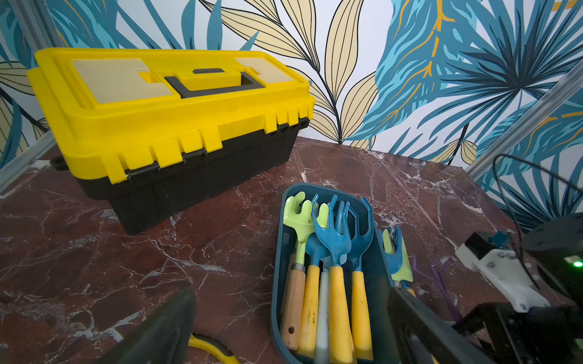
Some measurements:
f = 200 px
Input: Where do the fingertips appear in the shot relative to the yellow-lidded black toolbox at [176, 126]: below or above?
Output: The fingertips appear below the yellow-lidded black toolbox at [176, 126] in the shot.
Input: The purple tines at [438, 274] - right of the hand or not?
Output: yes
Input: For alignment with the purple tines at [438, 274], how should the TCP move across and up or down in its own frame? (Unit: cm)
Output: The in-plane displacement from the gripper axis to the purple tines at [438, 274] amounts to 28.8 centimeters to the right and 24.3 centimeters down.
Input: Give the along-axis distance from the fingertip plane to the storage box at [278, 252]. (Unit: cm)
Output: I'd say 13.4 centimeters.
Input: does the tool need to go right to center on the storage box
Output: no
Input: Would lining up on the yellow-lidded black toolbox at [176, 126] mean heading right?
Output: no
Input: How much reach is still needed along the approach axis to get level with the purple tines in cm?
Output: It's 21.5 centimeters.
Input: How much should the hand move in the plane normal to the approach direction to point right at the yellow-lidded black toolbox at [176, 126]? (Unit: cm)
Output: Move 12.8 centimeters to the left and 3.6 centimeters up.
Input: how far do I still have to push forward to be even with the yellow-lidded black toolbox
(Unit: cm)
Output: It's 16.7 centimeters.
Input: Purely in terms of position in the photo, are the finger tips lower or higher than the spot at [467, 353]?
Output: In the photo, the finger tips appear higher than the spot at [467, 353].
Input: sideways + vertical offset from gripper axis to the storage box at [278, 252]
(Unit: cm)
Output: To center the storage box at [278, 252] on the tool axis, the gripper moves 1.7 centimeters to the left and 10.8 centimeters down.
